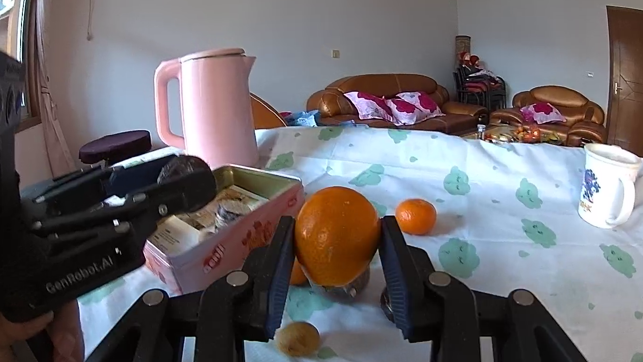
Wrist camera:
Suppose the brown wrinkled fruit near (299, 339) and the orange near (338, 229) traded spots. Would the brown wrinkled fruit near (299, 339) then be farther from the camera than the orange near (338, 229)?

no

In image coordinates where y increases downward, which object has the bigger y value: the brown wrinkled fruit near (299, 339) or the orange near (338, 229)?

the brown wrinkled fruit

